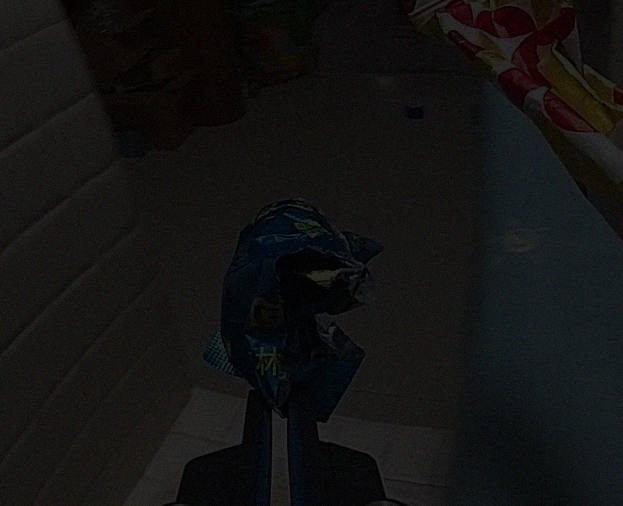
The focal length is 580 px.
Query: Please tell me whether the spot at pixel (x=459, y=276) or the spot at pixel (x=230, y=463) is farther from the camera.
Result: spot at pixel (x=459, y=276)
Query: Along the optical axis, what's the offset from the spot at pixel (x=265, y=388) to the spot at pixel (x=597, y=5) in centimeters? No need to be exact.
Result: 338
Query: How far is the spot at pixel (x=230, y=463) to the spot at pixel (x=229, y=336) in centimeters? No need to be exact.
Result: 3
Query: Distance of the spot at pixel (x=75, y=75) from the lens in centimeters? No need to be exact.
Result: 43
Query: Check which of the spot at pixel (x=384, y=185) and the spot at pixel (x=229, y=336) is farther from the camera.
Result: spot at pixel (x=384, y=185)
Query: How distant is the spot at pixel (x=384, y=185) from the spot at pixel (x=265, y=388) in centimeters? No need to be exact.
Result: 174
